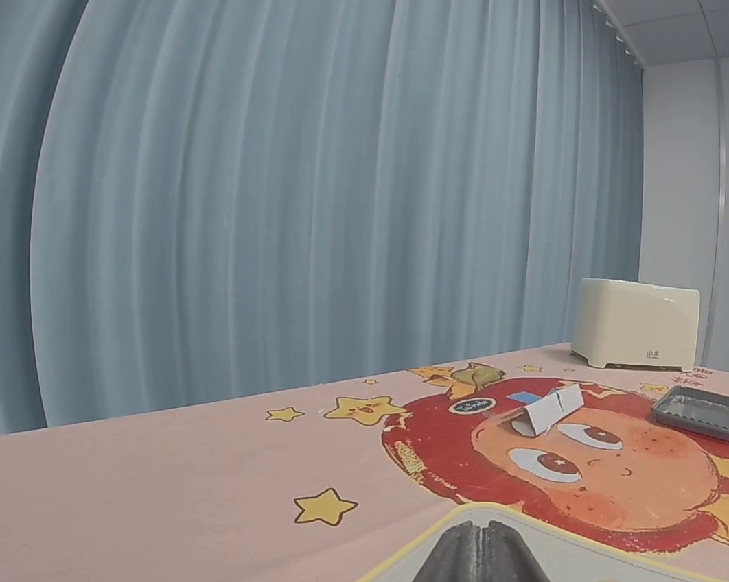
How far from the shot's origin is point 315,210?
954 millimetres

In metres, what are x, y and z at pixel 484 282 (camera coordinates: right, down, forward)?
(0.455, -0.041, 1.325)

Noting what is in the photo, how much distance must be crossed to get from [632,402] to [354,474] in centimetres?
35.0

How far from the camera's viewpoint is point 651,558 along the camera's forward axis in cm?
10.9

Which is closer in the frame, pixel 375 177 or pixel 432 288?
pixel 375 177

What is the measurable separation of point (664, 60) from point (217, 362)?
354.9 cm

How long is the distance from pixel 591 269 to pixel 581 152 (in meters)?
0.667

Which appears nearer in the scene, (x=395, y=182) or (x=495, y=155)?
(x=395, y=182)

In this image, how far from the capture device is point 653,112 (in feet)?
7.004

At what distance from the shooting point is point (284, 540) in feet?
0.532

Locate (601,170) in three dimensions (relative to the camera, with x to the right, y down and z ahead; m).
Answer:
(1.341, -0.775, 1.786)

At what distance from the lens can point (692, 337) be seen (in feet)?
1.537

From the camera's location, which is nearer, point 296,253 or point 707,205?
point 296,253

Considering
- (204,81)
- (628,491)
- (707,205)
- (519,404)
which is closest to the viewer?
(628,491)

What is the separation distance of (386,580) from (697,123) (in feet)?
10.805

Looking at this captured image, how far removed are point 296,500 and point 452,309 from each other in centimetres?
112.3

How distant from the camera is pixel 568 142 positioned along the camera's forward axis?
157.3 centimetres

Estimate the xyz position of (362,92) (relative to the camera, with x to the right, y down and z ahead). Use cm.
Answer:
(-3.0, -57.1, 100.2)

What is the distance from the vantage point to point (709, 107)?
176.1 centimetres

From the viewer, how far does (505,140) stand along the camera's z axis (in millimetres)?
1317

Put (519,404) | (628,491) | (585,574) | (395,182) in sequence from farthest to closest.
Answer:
1. (395,182)
2. (519,404)
3. (628,491)
4. (585,574)

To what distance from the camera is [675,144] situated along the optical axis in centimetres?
200.2

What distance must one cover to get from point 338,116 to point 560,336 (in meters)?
1.458
